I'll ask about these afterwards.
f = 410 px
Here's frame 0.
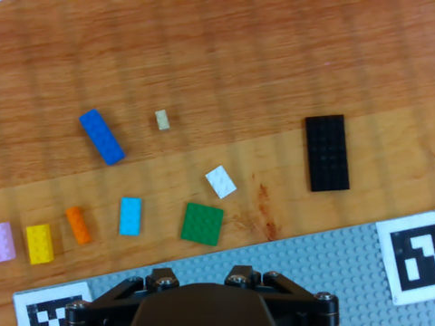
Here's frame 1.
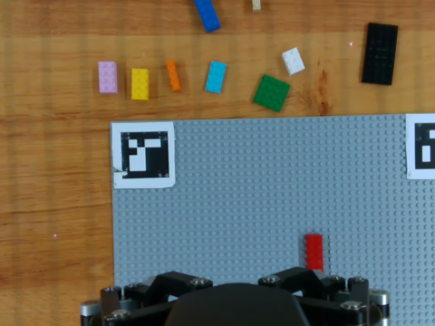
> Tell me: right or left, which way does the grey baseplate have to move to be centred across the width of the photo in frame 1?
Left
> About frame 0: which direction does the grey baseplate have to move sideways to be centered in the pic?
Left
